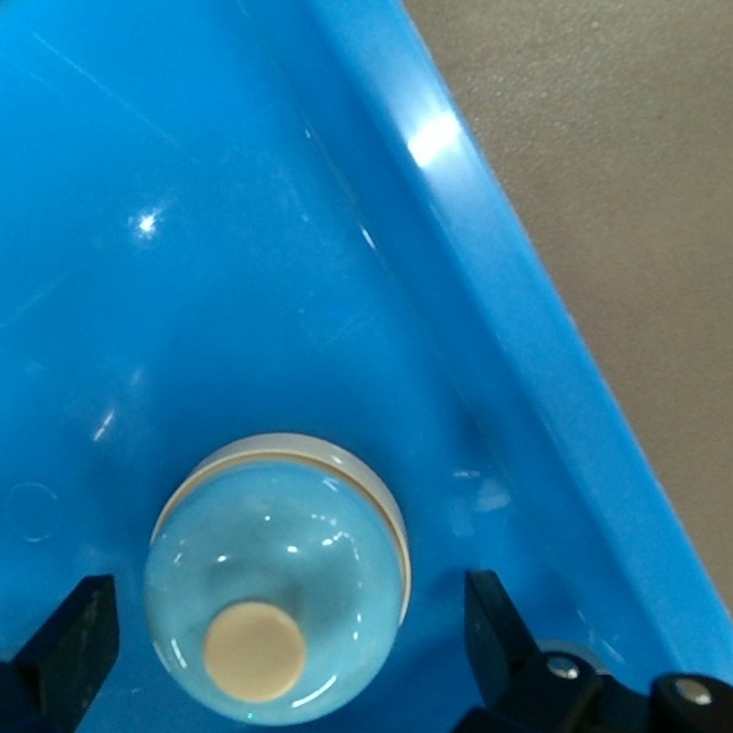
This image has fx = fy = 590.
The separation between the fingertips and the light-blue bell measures 5.6 centimetres.
